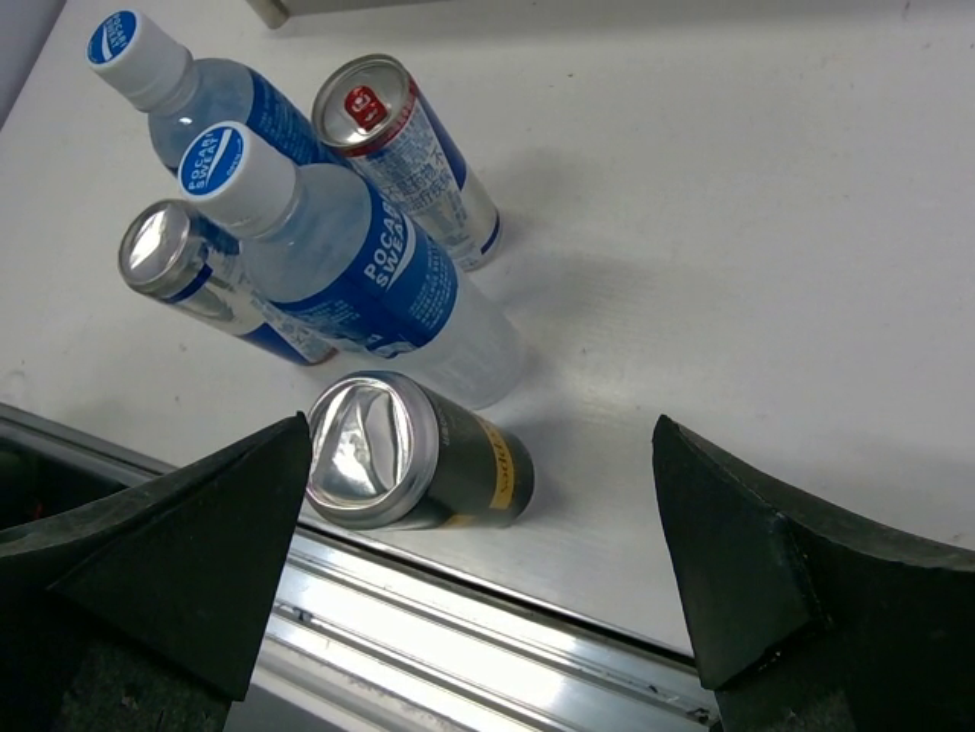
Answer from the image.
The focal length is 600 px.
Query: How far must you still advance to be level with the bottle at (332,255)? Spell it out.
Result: eight centimetres
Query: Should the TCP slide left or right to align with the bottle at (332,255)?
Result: left
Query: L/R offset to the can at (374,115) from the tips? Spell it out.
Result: left five centimetres
